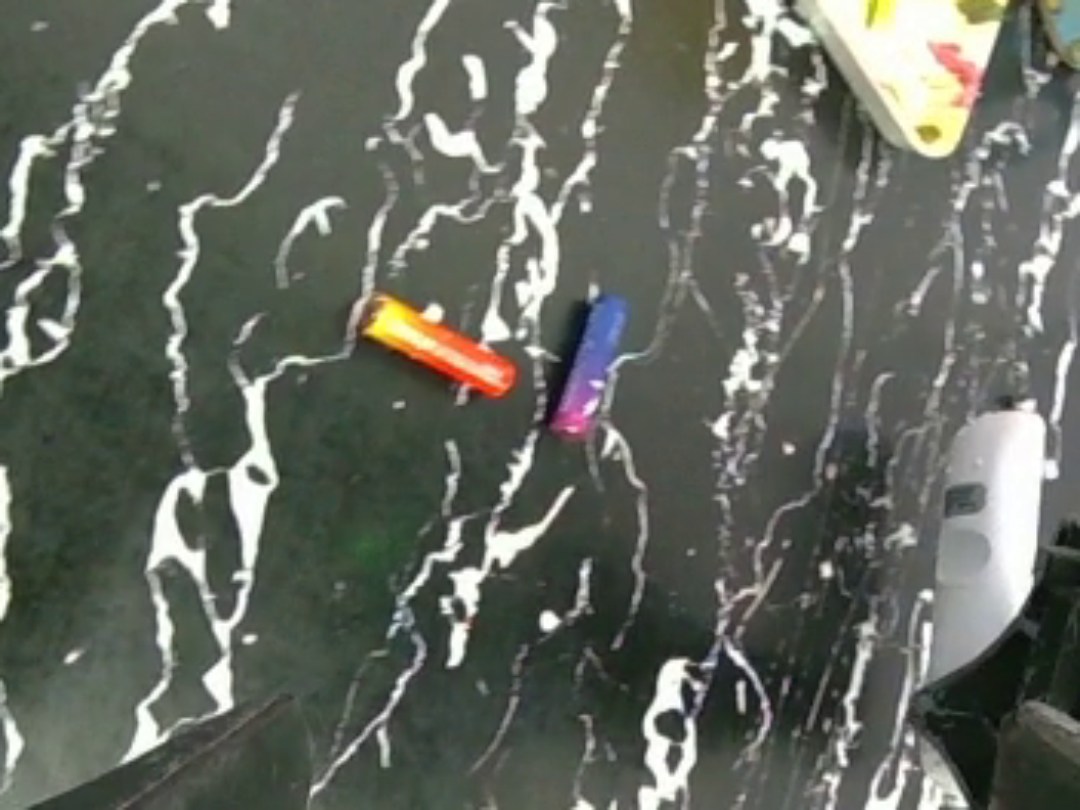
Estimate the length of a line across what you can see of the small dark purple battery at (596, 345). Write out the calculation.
Real size ≈ 4.6 cm
Edges: (566, 437), (614, 294)
Apparent size = √((614 − 566)² + (437 − 294)²) = 151 px
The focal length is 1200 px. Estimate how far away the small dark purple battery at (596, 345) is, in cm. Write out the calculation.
Depth = focal length × real size ÷ apparent size = 1200 × 4.6 ÷ 151 = 36.6 cm
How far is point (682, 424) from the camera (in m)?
0.382
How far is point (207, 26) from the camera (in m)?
0.266
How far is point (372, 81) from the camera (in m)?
0.297
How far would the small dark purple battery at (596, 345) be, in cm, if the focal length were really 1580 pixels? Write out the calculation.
Depth = focal length × real size ÷ apparent size = 1580 × 4.6 ÷ 151 = 48.1 cm
